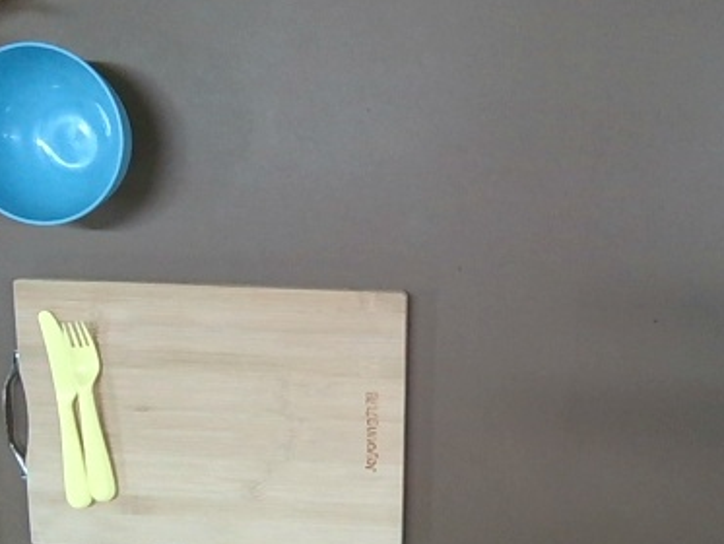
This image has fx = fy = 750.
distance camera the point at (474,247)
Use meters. The point at (474,247) sits about 0.613 m away.
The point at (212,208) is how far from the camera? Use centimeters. Depth: 64.4 cm.
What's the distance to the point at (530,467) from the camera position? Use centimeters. Around 62.5 cm.
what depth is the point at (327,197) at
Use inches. The camera is 24.7 in from the point at (327,197).
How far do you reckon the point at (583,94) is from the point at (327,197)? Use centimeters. That's roughly 22.2 cm.
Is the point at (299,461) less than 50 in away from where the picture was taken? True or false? true
